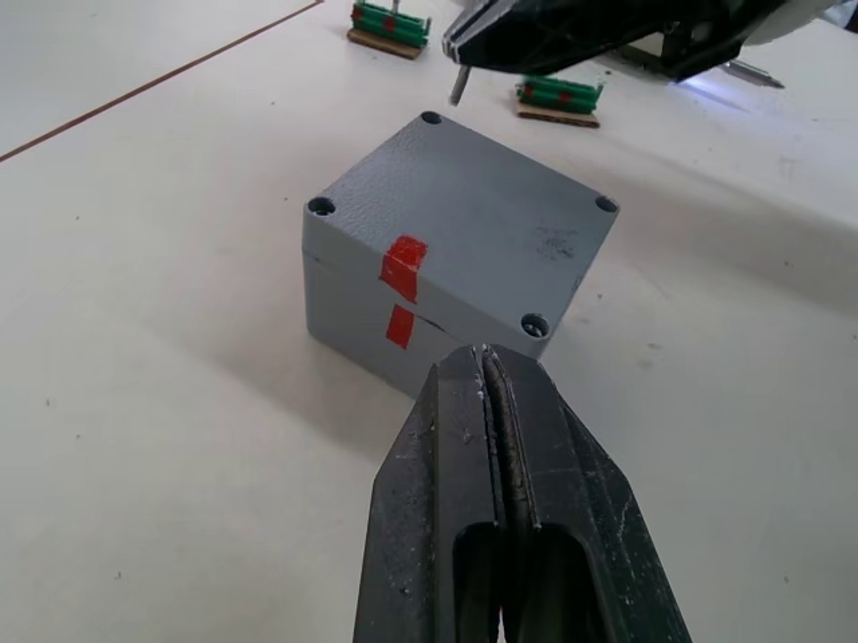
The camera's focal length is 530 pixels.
The z-distance from the camera to the grey box at pixel (507, 233) is sixteen centimetres.
From the image, the width of the grey box at pixel (507, 233) is estimated at eight centimetres.
